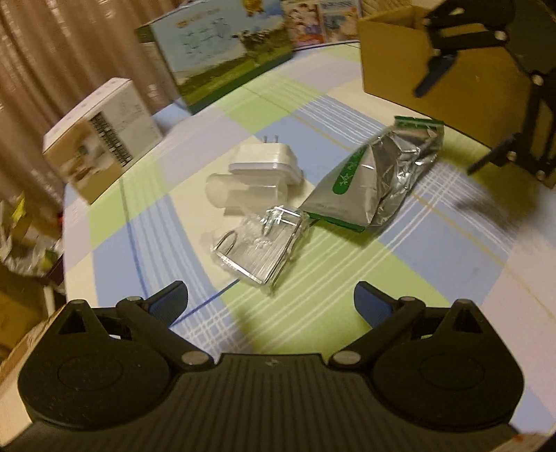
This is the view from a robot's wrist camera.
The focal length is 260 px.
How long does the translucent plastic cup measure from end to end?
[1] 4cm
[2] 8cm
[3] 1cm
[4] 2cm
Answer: [2] 8cm
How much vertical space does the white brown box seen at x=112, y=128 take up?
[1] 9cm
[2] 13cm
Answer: [2] 13cm
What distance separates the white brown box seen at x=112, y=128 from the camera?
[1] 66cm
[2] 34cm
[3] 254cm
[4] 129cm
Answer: [2] 34cm
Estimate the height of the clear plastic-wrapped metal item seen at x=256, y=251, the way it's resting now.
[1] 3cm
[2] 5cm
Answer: [1] 3cm
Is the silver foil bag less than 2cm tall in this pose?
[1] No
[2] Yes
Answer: [1] No
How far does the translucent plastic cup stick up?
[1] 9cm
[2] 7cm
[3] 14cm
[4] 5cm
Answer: [4] 5cm
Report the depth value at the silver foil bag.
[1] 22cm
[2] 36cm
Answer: [1] 22cm
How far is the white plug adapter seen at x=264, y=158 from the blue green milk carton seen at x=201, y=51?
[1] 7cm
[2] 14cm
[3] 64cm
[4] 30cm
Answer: [4] 30cm
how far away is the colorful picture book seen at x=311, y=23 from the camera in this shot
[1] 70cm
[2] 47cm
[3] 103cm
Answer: [2] 47cm
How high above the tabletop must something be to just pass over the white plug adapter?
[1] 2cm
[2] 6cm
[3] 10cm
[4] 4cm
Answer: [2] 6cm
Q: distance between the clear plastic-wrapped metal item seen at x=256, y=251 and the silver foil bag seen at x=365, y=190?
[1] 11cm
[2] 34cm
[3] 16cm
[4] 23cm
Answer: [1] 11cm
